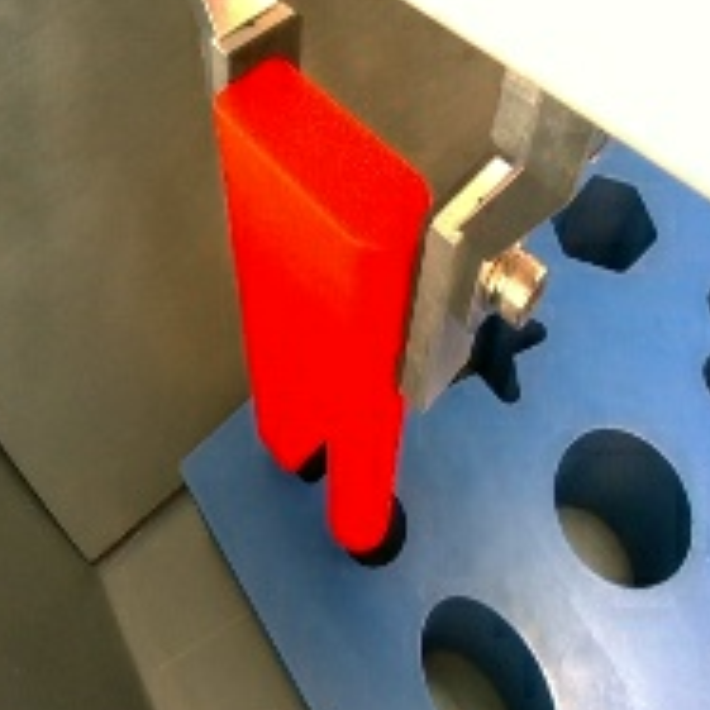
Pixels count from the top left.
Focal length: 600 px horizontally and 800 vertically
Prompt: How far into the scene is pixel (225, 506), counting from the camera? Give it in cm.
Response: 20.4 centimeters

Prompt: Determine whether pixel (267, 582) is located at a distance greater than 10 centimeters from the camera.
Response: yes

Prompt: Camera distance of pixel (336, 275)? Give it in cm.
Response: 11.7 centimeters

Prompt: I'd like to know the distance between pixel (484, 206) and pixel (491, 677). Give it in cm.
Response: 15.9 centimeters

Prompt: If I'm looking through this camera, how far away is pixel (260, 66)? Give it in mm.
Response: 136 millimeters

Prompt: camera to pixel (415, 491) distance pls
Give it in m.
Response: 0.206 meters

